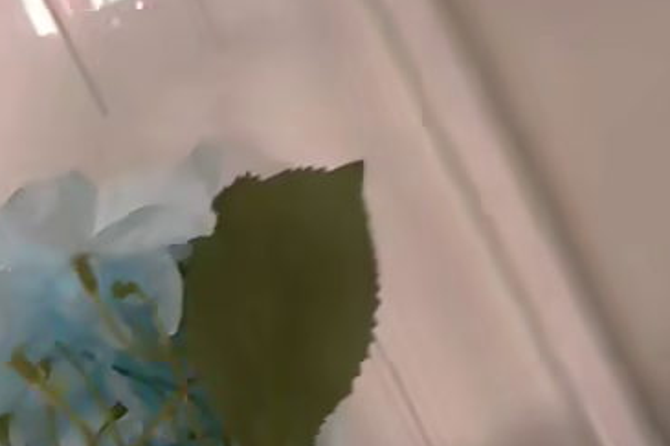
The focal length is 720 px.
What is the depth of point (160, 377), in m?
0.263
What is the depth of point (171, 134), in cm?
27.2
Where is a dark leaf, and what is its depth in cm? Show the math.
Location: (283, 307)
Edges: (183, 337), (373, 316)
Span in pixels = √((373 - 183)² + (337 - 316)²) = 191 px
Actual span ≈ 7.0 cm
Depth = focal length × actual span / span in pixels = 720 × 7.0 / 191 = 26.4 cm
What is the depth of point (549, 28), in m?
0.246
